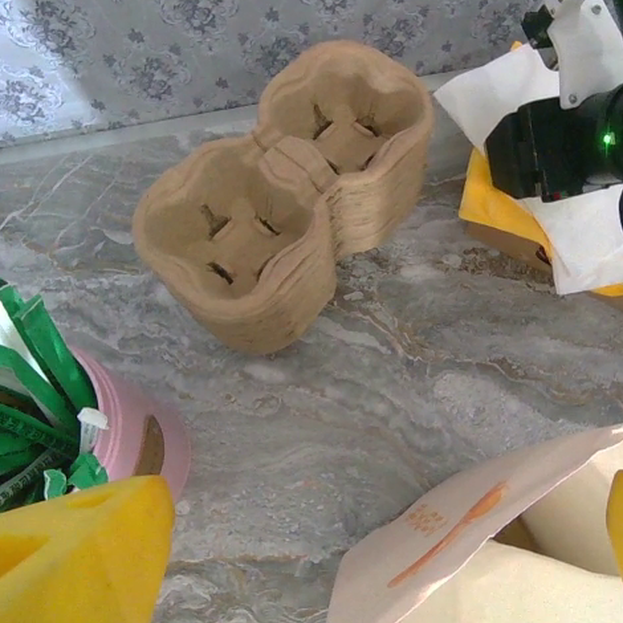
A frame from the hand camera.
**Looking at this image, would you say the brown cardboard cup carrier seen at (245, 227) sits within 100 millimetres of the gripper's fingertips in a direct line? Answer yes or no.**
no

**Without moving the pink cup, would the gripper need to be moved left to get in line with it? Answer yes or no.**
yes

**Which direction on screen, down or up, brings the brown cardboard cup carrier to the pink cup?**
down

